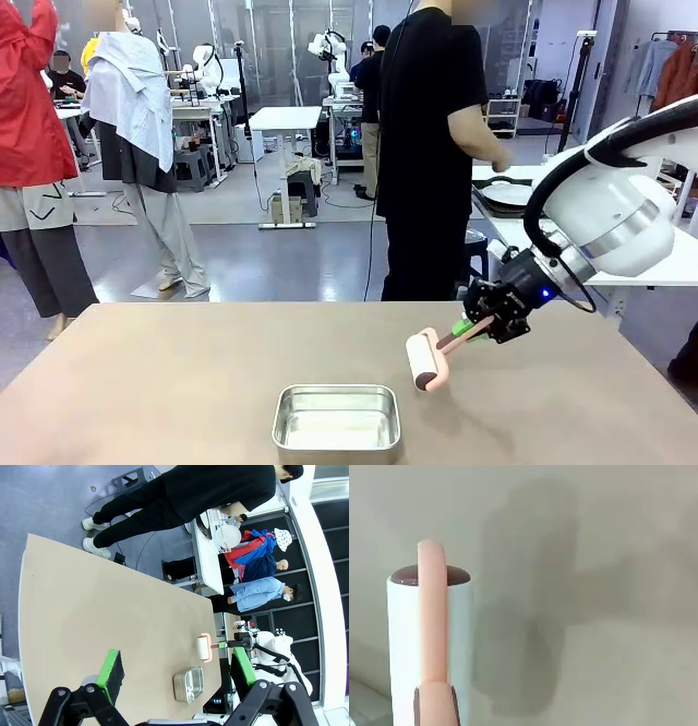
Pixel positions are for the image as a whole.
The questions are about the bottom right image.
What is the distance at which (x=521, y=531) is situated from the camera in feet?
0.812

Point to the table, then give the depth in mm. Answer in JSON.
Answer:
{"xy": [639, 504], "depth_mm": 208}

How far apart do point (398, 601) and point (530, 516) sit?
3.83 inches

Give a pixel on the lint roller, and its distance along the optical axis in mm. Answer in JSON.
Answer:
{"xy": [430, 645], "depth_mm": 170}

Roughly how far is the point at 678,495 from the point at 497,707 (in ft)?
0.571

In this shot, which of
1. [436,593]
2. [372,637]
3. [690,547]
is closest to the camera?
[436,593]

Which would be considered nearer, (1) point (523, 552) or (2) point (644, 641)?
(2) point (644, 641)

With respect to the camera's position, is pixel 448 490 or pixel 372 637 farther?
pixel 372 637

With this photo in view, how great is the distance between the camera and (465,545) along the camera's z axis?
27.1 centimetres

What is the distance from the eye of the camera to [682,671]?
205mm

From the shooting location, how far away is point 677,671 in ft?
0.677

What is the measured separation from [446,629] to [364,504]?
0.197 metres

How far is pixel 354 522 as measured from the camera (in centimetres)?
33.2

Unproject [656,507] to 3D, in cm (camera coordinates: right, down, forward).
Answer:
(6.7, -4.5, 20.3)

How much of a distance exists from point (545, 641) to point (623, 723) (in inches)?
2.59

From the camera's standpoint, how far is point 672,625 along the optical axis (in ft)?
0.676

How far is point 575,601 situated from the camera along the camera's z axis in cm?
23.4

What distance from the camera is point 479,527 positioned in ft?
0.865

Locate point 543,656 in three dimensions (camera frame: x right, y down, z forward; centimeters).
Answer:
(1.2, 3.6, 25.0)
